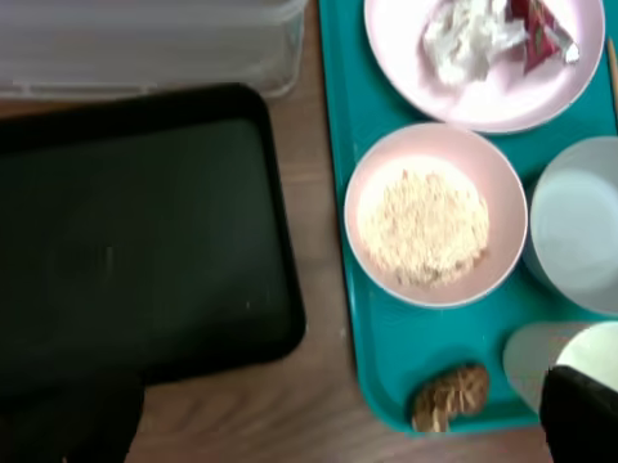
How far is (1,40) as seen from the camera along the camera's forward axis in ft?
0.825

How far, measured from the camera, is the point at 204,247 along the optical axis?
309mm

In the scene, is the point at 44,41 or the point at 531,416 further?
the point at 531,416

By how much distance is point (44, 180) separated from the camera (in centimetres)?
31.5

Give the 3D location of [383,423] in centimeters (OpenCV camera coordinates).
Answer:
(5.4, 14.0, 29.9)

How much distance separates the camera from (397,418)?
286 mm

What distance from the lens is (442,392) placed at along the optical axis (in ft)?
0.899

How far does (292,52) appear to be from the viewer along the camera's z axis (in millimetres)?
288

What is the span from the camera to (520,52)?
31.8 cm

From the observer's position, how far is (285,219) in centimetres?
28.5

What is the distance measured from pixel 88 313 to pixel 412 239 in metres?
0.234

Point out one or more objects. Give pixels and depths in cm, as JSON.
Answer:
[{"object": "black tray", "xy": [99, 232], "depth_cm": 31.1}, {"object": "rice bowl", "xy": [435, 214], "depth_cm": 29.5}]

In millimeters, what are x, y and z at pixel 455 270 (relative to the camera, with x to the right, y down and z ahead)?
(104, 28, 291)

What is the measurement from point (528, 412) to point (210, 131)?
1.019 ft

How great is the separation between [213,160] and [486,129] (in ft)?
0.669

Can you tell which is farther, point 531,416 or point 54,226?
point 54,226

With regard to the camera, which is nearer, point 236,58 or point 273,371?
point 236,58

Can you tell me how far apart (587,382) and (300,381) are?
0.247 metres
